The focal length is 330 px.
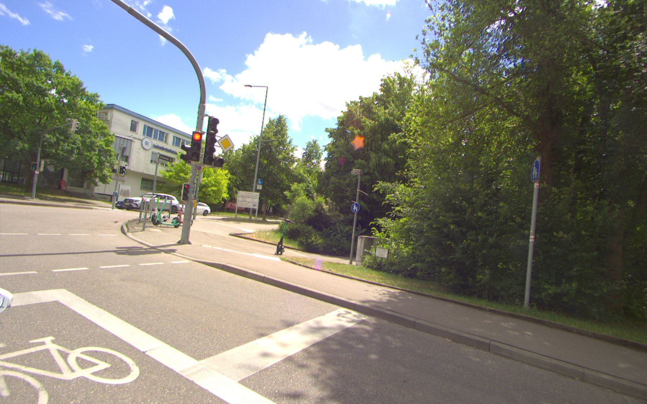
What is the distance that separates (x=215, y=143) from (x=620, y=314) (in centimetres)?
1105

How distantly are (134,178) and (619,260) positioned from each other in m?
46.5

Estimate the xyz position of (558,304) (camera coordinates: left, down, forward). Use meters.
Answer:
(-5.01, 1.93, 7.13)

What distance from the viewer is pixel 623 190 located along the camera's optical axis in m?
7.41

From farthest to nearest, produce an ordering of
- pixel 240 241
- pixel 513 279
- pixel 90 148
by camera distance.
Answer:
pixel 90 148
pixel 240 241
pixel 513 279

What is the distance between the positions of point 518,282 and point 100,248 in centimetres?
965

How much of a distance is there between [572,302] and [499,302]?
1361 mm

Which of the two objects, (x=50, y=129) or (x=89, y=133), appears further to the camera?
(x=89, y=133)

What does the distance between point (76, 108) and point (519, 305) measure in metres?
35.7

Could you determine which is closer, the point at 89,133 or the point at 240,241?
the point at 240,241

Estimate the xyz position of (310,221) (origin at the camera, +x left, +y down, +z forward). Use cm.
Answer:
(90, 63, 2082)

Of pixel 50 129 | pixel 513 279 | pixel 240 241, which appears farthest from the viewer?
pixel 50 129

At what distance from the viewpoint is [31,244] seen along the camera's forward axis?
23.4 ft

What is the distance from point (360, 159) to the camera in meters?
23.8

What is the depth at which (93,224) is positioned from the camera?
475 inches

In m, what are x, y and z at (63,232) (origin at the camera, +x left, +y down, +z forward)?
(7.42, 0.57, 9.42)

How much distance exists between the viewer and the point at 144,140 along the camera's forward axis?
41480 mm

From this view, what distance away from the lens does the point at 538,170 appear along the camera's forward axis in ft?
20.9

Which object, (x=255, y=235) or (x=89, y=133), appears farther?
(x=89, y=133)

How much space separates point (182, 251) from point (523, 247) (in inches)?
323

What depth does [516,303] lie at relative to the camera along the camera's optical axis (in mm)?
7618

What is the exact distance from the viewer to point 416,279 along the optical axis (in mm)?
10498

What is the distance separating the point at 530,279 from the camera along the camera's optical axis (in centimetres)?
755
